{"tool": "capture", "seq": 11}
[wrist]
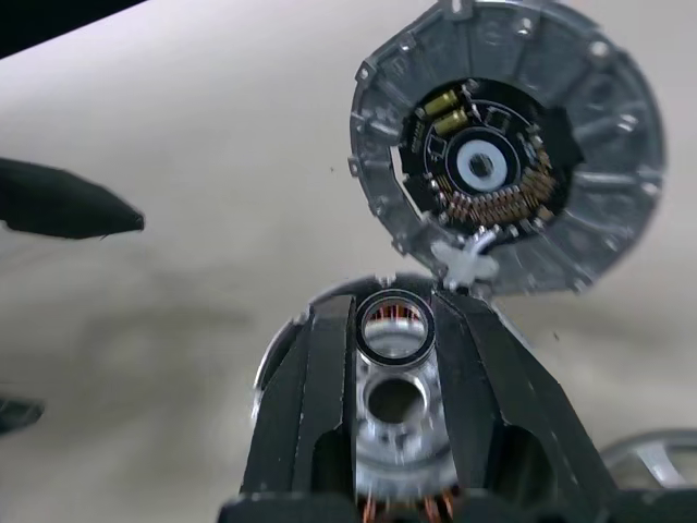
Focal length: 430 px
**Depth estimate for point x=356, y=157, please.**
14.6 centimeters.

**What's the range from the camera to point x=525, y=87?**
10.4 centimeters.

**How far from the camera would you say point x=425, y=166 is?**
13.9 centimeters.

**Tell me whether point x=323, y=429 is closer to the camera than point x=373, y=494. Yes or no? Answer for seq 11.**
Yes.

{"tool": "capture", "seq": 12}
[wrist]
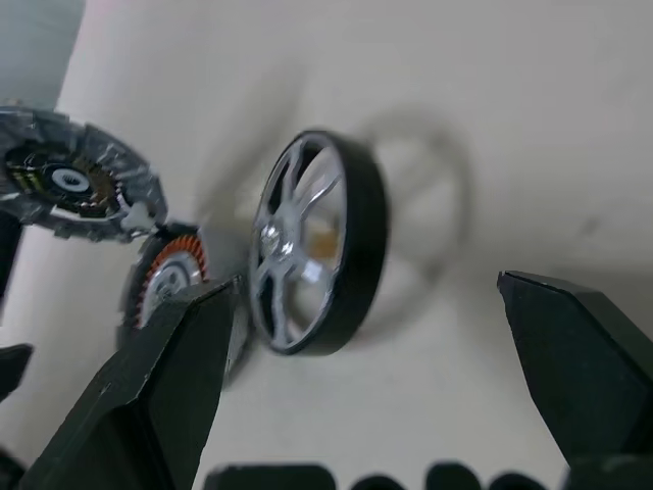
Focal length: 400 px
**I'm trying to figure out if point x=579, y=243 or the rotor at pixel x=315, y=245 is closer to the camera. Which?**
Point x=579, y=243.

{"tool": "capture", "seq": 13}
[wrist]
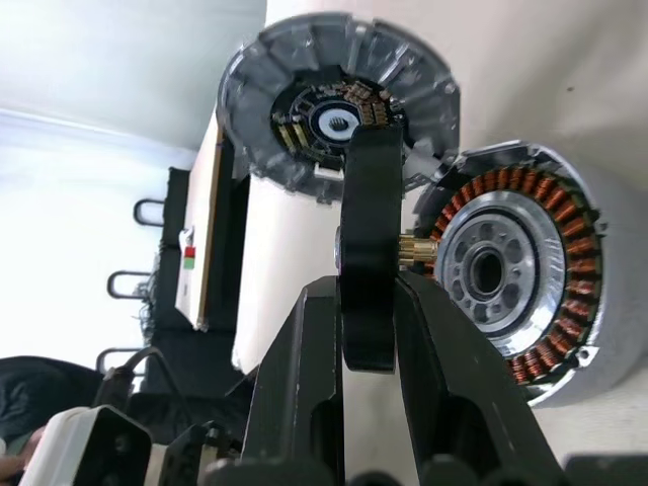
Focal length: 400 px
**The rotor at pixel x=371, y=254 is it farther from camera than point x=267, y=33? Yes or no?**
No.

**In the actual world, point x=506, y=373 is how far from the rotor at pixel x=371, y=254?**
3.8 centimeters.

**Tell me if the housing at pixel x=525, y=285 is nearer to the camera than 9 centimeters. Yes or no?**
No.

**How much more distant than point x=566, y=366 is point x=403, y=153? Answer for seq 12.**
7.5 centimeters.

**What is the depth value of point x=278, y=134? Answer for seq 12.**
21.0 centimeters.

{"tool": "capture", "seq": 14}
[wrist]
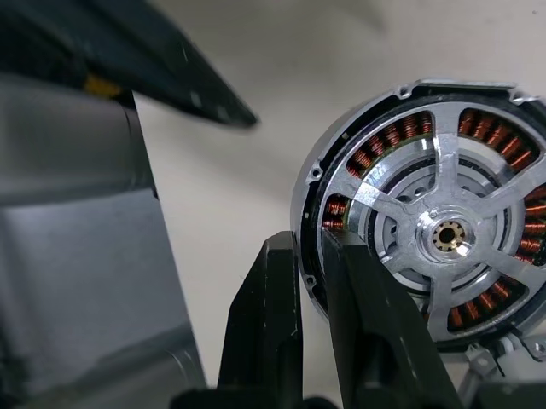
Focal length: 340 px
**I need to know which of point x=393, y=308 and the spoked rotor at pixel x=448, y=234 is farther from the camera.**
The spoked rotor at pixel x=448, y=234.

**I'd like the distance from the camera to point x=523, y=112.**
8.6 centimeters.

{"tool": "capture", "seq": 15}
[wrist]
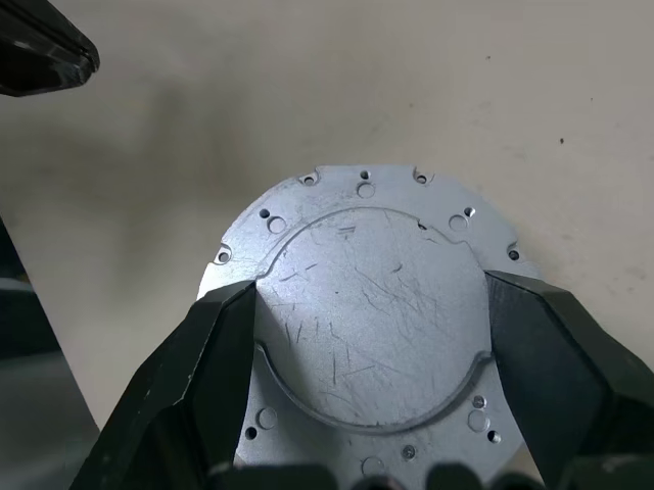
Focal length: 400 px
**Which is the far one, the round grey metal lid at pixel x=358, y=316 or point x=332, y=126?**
Point x=332, y=126.

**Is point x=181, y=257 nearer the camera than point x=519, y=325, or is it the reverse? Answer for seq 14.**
Point x=519, y=325.

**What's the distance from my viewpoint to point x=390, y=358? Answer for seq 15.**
9.2 centimeters.

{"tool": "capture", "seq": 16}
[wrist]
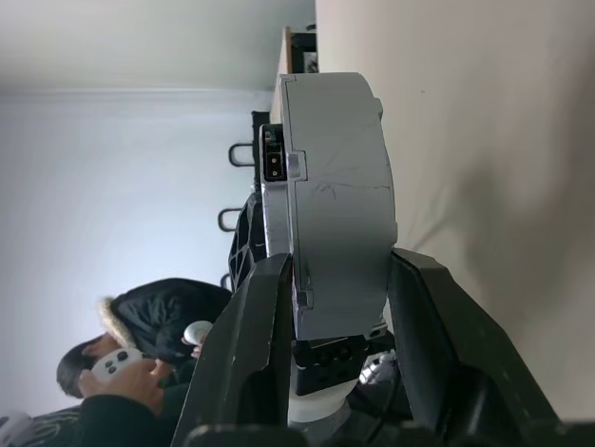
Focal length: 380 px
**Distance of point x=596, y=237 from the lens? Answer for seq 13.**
11.4 centimeters.

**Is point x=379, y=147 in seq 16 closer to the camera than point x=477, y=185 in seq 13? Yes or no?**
Yes.

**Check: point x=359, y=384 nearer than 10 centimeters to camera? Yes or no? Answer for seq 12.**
No.

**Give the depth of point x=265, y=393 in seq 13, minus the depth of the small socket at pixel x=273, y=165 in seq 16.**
-4.4 centimeters.

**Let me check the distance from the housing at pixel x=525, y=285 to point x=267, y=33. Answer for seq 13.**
11.3 centimeters.

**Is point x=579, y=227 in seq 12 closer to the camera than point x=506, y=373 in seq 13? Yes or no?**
No.

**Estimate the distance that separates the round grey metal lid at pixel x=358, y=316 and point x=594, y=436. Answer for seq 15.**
4.9 centimeters.

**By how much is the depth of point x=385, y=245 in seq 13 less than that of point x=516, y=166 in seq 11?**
2.9 centimeters.

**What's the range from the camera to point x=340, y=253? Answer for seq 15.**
10.0 centimeters.

